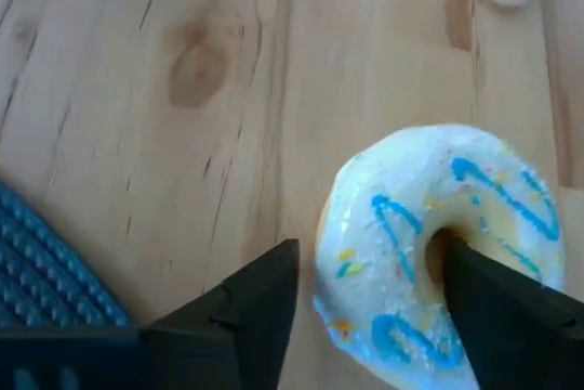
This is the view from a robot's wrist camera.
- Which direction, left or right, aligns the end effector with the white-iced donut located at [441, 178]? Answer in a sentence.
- In the photo, the white-iced donut located at [441, 178] is found to the right of the gripper.
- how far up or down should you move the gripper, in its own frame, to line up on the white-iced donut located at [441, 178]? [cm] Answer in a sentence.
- In the tool frame, the up-or-down offset from the tool line to the white-iced donut located at [441, 178] is 2.6 cm up.
